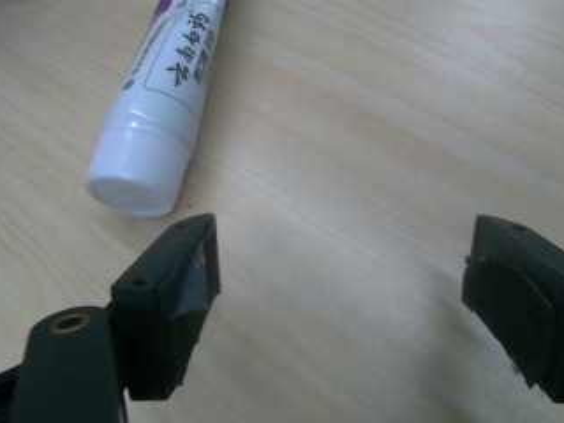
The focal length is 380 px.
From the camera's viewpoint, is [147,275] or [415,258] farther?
[415,258]

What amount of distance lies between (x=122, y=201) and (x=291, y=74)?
8.5cm

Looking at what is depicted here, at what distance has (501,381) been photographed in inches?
4.09

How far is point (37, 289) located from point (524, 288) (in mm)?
142

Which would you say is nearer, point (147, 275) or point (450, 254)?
point (147, 275)

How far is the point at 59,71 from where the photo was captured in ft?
0.579

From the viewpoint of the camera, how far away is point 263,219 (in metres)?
0.134

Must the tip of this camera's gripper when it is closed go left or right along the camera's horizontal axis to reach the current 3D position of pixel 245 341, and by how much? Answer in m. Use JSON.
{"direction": "left", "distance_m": 0.027}

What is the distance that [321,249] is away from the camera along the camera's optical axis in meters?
0.127

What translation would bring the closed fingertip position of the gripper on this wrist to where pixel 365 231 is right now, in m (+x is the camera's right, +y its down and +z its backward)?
(0.012, 0.000, -0.016)

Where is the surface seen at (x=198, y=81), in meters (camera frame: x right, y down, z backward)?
(-0.028, -0.044, -0.133)

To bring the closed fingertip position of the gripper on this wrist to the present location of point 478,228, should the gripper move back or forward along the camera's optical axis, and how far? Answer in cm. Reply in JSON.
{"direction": "back", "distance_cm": 2.4}

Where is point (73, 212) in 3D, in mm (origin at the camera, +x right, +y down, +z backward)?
(-75, 0, -144)

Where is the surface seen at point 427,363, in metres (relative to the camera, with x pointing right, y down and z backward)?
(0.042, 0.044, -0.108)

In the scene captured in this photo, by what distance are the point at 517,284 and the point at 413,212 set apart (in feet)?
0.193

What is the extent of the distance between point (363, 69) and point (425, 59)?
1.04 inches

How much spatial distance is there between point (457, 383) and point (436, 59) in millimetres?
124

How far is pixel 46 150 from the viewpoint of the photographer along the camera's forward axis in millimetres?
157

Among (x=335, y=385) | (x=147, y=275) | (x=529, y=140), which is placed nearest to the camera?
(x=147, y=275)

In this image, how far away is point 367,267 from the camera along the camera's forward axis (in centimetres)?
12.2

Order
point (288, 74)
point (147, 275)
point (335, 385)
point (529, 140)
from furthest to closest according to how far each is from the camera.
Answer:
point (288, 74)
point (529, 140)
point (335, 385)
point (147, 275)

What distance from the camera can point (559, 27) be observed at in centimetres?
15.6

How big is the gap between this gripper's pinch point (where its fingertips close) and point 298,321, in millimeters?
30

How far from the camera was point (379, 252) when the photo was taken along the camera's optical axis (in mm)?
124

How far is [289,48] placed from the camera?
0.167m

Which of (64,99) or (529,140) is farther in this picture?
(64,99)
